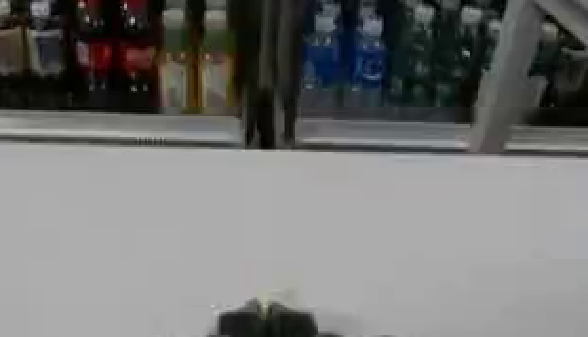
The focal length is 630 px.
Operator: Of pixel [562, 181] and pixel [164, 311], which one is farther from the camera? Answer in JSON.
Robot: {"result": "pixel [562, 181]"}
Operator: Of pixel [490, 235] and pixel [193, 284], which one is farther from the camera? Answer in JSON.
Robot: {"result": "pixel [490, 235]"}
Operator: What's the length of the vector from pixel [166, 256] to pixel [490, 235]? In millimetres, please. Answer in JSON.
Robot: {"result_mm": 115}
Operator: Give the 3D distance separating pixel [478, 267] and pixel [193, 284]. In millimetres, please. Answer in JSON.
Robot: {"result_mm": 96}
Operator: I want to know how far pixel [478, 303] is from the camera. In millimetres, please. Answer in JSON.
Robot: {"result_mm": 203}
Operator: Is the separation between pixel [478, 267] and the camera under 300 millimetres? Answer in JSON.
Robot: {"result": true}
